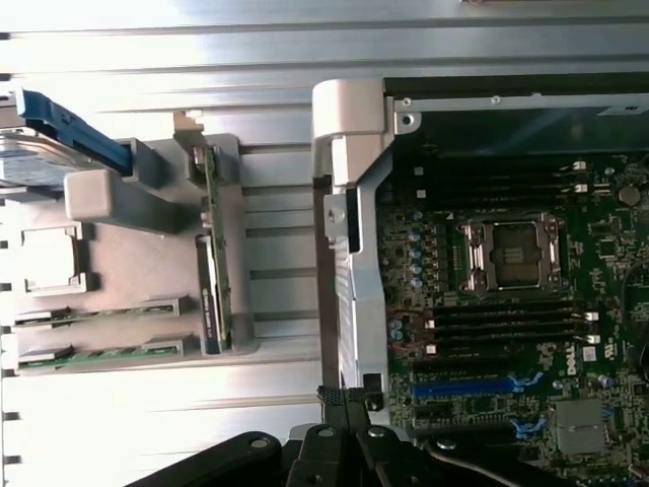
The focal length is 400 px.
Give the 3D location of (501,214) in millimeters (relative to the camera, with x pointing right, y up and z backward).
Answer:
(164, 31, -366)

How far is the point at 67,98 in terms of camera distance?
0.382 meters

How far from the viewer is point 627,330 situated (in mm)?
369

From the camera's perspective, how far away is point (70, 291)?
35.4 cm

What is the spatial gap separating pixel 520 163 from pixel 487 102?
175mm

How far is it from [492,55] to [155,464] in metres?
0.510

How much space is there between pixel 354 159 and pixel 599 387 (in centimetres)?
33.2

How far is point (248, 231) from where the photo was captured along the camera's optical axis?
0.380 meters

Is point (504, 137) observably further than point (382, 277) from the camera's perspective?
No

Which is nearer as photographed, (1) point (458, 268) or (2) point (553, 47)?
(1) point (458, 268)

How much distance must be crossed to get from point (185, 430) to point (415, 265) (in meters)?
0.262

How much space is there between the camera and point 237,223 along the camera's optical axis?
1.240 feet

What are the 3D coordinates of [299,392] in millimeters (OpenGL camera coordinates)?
(-23, -135, -373)

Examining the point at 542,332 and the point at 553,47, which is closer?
the point at 542,332

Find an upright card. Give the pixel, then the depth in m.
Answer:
[208, 256], 0.297 m

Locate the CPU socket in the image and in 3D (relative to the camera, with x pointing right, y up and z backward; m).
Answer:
[512, 254], at (0.173, -0.005, -0.365)

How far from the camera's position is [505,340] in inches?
14.33

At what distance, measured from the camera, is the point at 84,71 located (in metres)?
0.383

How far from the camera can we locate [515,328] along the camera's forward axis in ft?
1.193
